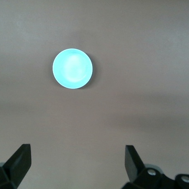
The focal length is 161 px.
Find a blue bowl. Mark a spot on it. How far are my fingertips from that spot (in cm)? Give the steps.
Where the fingertips would meet: pixel (79, 148), depth ≈ 16.4 cm
Blue bowl: pixel (72, 68), depth ≈ 51.7 cm
Forward = object depth - fingertip depth = 51.7 - 16.4 = 35.3 cm
Right of the fingertips ≈ -4.5 cm
Down from the fingertips ≈ -12.9 cm
Distance = √(forward² + right² + down²) = √(35.3² + (-4.5)² + (-12.9)²) = 37.9 cm
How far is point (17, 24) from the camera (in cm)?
50.2
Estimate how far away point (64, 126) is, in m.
0.57
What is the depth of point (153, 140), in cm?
56.0
